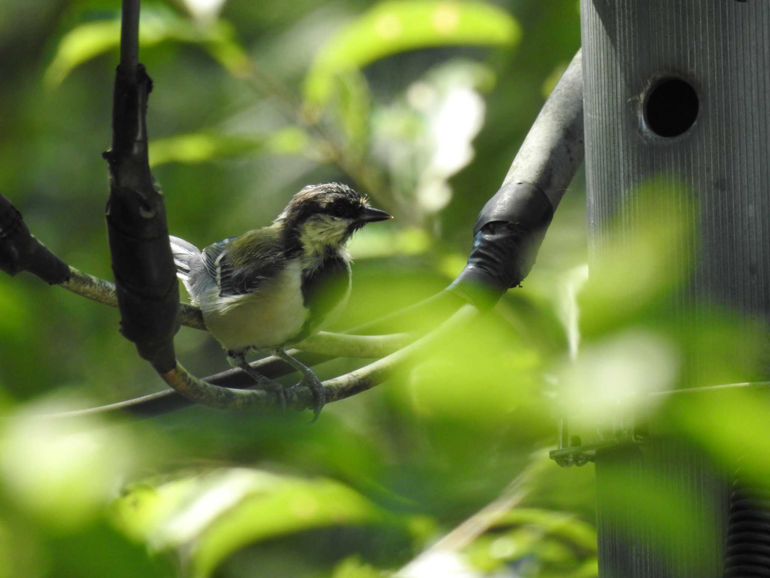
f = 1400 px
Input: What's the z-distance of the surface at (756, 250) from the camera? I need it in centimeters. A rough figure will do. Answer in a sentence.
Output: From the lens, the surface at (756, 250) is about 66 cm away.
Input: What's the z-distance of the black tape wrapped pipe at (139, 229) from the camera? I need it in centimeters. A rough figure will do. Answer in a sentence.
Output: From the lens, the black tape wrapped pipe at (139, 229) is about 54 cm away.
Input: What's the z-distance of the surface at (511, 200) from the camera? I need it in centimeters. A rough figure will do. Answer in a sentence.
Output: From the lens, the surface at (511, 200) is about 78 cm away.
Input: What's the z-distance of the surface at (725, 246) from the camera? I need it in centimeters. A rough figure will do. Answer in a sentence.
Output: From the lens, the surface at (725, 246) is about 66 cm away.
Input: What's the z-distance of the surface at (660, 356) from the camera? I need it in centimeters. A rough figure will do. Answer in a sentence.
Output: From the lens, the surface at (660, 356) is about 48 cm away.
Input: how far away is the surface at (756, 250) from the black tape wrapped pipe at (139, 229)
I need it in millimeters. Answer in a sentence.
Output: The surface at (756, 250) lies at a distance from the black tape wrapped pipe at (139, 229) of about 296 mm.
